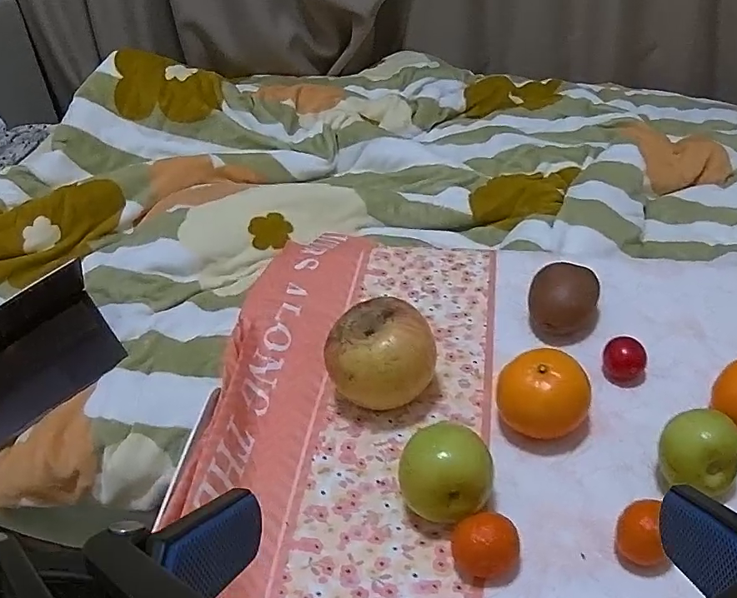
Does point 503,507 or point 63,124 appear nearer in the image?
point 503,507

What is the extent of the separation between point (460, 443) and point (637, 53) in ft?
4.865

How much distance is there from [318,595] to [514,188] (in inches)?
30.00

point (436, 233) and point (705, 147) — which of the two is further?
point (705, 147)

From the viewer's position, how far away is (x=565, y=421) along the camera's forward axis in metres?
0.353

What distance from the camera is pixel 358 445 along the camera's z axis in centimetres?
38.6

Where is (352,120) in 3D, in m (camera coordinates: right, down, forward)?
(-0.036, -0.329, 1.119)

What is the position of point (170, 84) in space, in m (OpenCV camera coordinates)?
(-0.404, -0.429, 1.154)

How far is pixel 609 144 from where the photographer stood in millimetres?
1027

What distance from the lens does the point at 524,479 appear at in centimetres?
35.2

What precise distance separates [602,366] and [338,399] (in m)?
0.187

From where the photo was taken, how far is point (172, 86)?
115.2 centimetres

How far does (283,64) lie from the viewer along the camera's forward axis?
149.0 cm

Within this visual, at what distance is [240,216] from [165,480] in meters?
0.407

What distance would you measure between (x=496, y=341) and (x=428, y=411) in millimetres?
85

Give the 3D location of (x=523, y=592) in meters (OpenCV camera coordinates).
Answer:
(0.078, 0.154, 0.294)

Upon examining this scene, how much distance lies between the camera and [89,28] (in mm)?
1491

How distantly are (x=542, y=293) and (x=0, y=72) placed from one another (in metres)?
1.550

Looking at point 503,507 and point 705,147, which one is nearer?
point 503,507

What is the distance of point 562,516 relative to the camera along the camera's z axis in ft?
1.078

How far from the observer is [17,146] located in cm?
123.8

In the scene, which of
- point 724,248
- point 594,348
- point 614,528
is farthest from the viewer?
point 724,248

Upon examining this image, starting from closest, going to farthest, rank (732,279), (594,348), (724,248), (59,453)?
(594,348)
(732,279)
(59,453)
(724,248)
